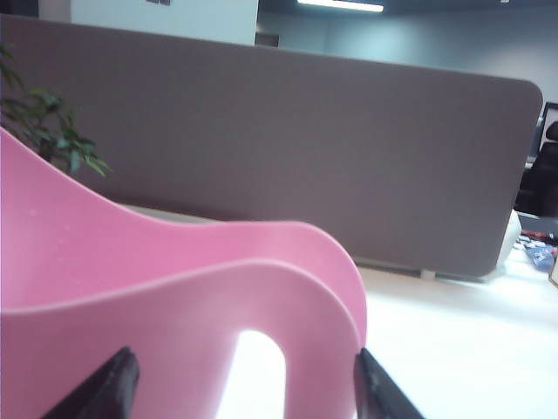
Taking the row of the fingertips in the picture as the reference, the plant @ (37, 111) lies above it.
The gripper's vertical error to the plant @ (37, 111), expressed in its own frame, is 0.04 meters down.
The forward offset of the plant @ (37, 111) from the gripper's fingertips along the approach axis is 0.32 meters.
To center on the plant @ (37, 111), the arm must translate left.
